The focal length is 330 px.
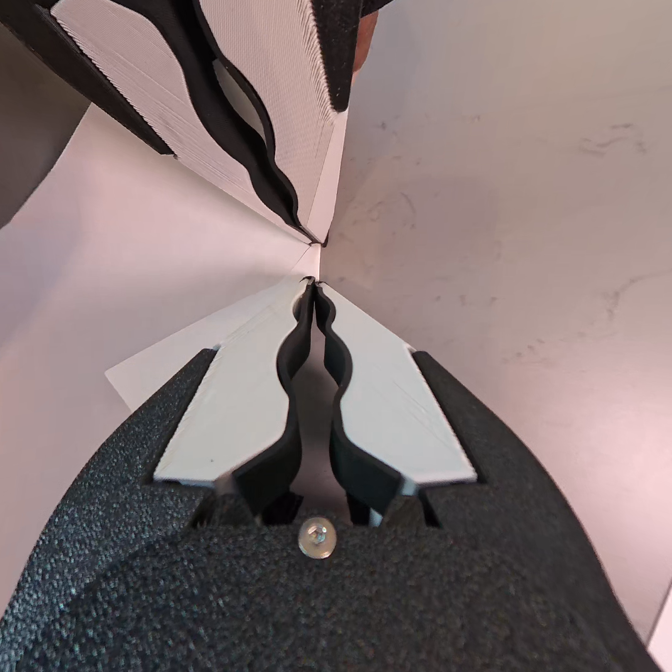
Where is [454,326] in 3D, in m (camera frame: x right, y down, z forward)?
(0.050, -0.004, 0.147)

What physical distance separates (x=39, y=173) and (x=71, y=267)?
5.6 centimetres

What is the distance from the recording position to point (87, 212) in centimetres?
16.5

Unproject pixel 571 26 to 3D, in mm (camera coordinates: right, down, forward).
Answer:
(98, -131, 142)

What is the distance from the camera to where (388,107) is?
0.150 meters

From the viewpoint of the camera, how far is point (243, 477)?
65 millimetres

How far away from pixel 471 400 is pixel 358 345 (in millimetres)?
33

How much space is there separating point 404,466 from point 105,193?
19.3 cm

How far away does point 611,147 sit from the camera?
141mm

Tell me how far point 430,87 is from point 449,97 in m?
0.010

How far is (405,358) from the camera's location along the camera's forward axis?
0.096 metres

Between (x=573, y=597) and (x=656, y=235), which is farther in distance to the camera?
(x=656, y=235)

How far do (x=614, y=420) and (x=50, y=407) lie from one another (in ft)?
0.852

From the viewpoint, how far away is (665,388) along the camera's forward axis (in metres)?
0.139

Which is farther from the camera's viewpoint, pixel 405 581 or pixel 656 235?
pixel 656 235

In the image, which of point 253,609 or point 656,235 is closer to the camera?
point 253,609

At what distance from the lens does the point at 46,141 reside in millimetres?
168

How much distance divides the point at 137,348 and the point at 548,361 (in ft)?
0.615

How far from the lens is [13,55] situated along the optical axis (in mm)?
170

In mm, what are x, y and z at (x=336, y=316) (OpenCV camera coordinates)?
(0, -7, 113)

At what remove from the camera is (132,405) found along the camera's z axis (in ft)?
0.533
